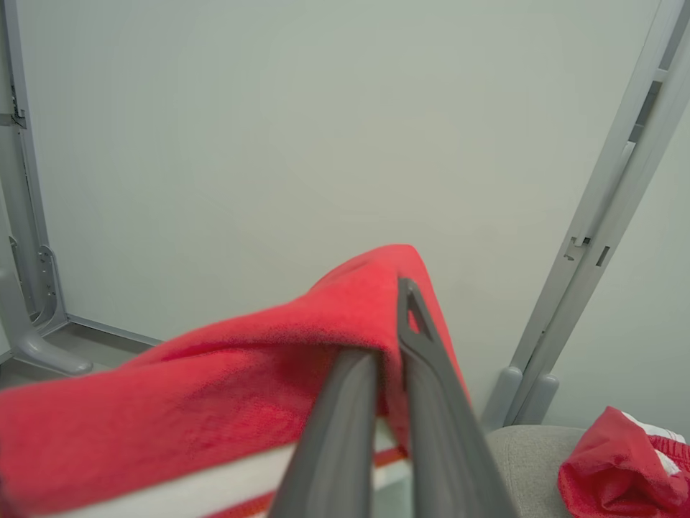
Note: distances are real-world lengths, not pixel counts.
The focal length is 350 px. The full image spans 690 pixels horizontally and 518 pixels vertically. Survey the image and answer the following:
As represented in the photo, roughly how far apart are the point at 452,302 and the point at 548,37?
1.403ft

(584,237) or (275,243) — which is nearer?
(584,237)

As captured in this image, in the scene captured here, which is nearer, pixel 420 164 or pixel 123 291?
pixel 420 164

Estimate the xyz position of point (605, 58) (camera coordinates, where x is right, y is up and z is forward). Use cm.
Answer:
(35.9, 27.9, 47.9)

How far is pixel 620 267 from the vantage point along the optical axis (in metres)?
0.57

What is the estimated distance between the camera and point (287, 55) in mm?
578

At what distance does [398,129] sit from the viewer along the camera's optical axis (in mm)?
580

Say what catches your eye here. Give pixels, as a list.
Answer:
- held garment (207, 388)

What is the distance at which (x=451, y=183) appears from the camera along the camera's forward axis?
593 millimetres

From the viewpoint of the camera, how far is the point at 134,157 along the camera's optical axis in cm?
71.3

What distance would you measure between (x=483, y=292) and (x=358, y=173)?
0.31m

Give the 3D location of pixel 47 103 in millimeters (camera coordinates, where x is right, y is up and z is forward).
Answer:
(-542, 284, 711)

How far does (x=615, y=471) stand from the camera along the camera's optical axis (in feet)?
0.80

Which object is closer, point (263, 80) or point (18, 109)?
point (263, 80)

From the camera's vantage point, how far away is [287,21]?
22.05 inches

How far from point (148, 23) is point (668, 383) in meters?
1.09

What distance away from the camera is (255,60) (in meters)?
0.59

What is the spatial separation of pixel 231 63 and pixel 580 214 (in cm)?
61.0
